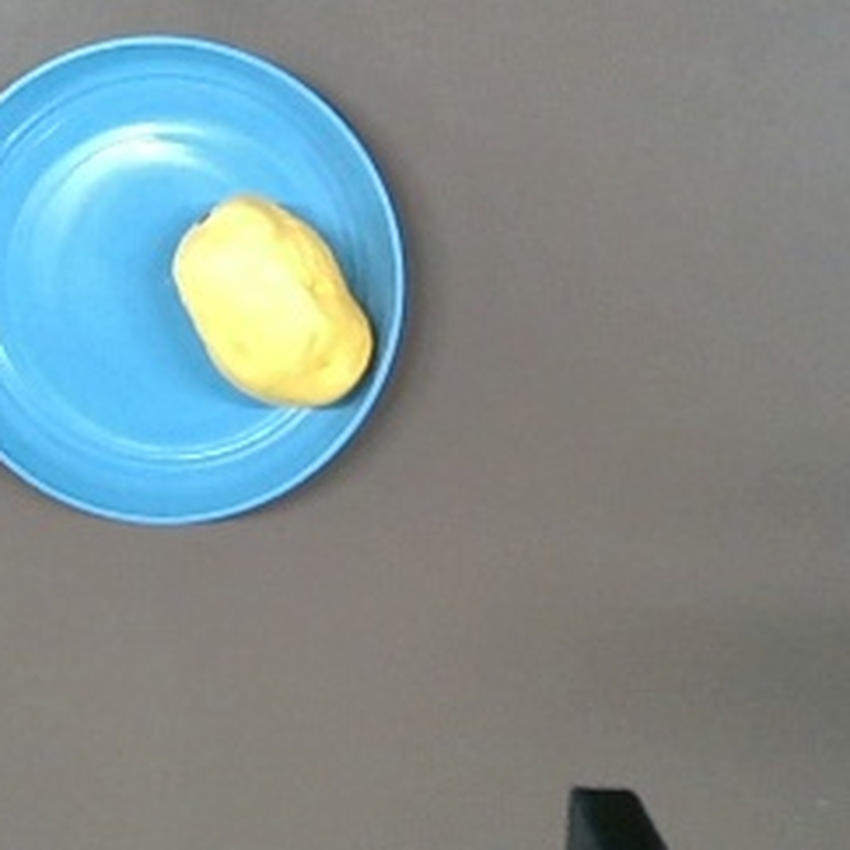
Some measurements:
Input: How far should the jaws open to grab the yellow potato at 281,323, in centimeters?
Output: About 6.0 cm
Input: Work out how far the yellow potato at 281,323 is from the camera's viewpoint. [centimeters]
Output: About 52.2 cm
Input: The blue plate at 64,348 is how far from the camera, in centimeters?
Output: About 57.2 cm
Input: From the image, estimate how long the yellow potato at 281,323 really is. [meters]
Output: About 0.086 m
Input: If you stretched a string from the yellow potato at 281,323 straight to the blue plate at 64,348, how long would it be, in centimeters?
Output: About 10.4 cm
